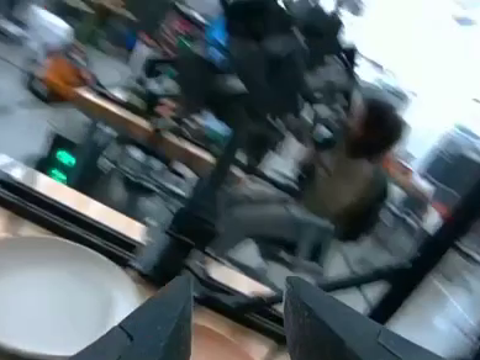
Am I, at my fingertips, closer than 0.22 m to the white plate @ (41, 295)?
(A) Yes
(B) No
(B) No
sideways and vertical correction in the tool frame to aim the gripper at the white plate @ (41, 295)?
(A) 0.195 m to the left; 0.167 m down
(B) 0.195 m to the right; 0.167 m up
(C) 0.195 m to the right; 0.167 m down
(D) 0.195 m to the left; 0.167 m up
(A) 0.195 m to the left; 0.167 m down
